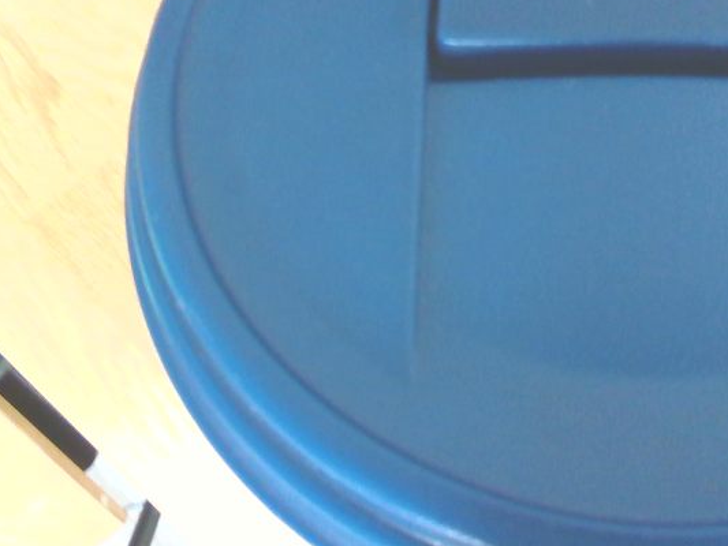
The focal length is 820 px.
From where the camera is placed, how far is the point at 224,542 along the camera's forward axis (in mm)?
391

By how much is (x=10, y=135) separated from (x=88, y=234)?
0.151 feet

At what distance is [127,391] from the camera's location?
35.8 cm

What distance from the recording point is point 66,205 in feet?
1.06

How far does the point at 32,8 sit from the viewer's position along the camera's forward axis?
296 mm

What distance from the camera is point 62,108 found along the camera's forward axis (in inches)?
12.11

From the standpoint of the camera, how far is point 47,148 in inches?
12.30

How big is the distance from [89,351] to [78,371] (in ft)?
0.04

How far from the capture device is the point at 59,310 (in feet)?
1.12

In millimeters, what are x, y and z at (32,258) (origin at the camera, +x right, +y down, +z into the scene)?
(-132, -6, 333)

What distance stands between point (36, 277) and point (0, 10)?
104 mm

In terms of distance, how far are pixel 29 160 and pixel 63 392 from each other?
0.10m

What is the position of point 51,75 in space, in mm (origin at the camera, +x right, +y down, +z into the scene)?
(-114, -72, 303)

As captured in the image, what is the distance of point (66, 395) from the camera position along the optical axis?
362 millimetres

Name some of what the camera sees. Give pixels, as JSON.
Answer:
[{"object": "blue lid", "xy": [503, 235]}]
